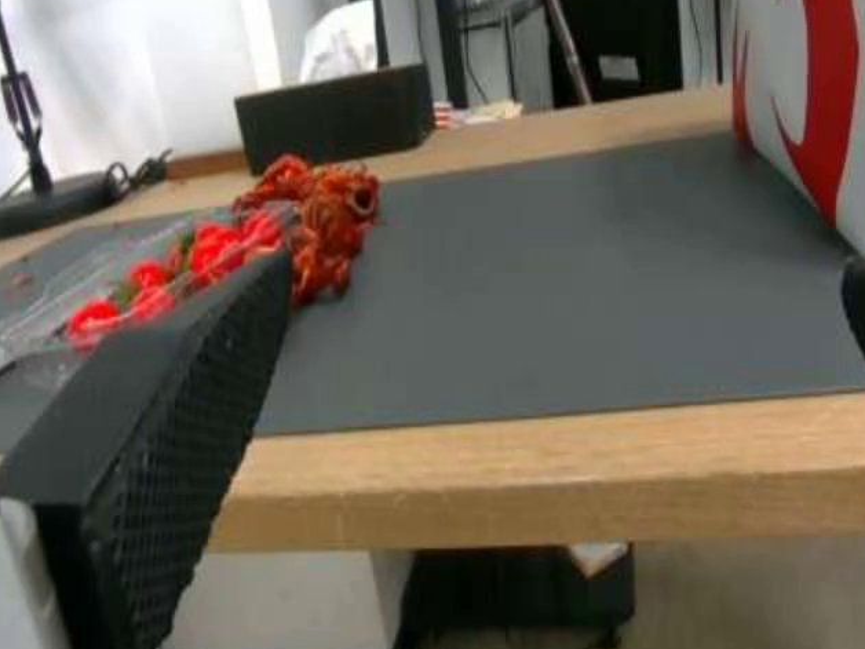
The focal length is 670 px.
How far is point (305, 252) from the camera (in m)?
0.430
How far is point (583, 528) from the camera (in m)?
0.245
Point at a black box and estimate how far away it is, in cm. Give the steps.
Position in the image: (369, 113)
Endpoints: (242, 137), (431, 102)
Size in pixels = √((431 - 242)² + (137 - 102)²) = 192 px
Actual size ≈ 23.8 cm
Depth = focal length × actual size / size in pixels = 670 × 23.8 / 192 = 83.1 cm
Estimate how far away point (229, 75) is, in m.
0.913
